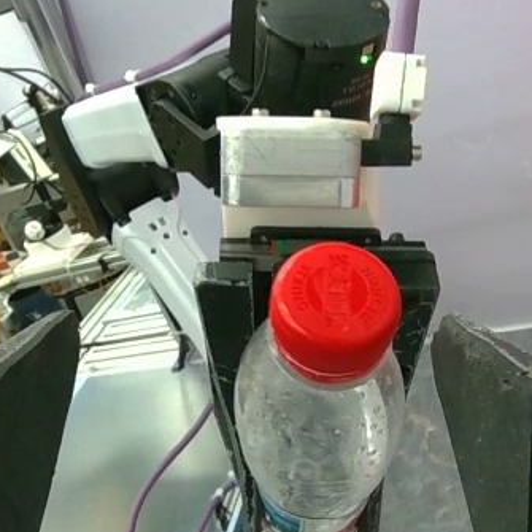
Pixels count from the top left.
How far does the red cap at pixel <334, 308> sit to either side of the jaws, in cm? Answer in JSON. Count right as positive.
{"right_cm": 1.9}
